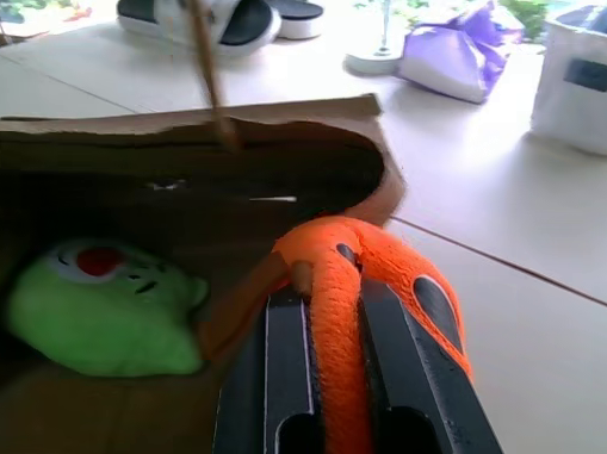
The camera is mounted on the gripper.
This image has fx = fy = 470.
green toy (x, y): x=101, y=308
